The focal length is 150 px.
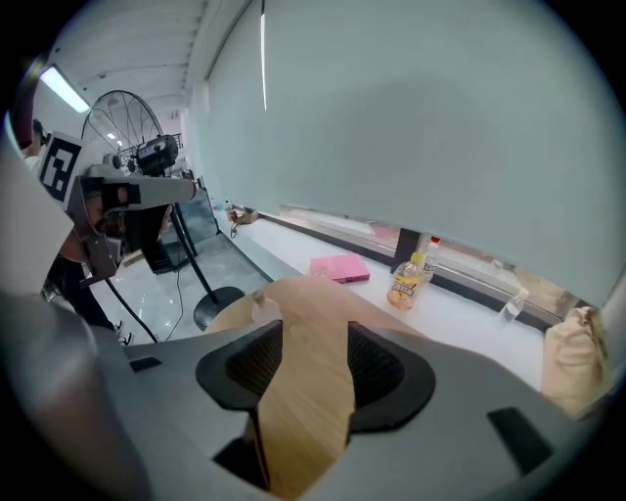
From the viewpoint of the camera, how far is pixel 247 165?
3.649ft

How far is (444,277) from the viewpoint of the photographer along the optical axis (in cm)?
51.7

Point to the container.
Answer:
[262,305]

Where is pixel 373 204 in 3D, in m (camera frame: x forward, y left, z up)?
(0.522, -0.216, 0.166)

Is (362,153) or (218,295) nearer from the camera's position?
(362,153)

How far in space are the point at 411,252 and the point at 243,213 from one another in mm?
1557

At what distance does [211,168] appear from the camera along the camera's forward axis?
6.132 feet

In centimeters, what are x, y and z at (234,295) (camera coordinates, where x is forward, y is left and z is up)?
(107.7, 65.8, -38.0)

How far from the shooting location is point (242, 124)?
0.937 meters

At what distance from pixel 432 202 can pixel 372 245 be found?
397 millimetres

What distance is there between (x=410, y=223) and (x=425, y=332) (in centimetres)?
37.3

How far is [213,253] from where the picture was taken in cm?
172.0

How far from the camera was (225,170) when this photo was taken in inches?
61.80

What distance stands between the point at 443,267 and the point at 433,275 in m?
0.058

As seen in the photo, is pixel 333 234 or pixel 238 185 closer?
pixel 333 234

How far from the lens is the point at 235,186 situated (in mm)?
1506

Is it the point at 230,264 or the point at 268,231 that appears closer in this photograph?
the point at 268,231

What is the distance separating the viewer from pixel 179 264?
142.3 cm
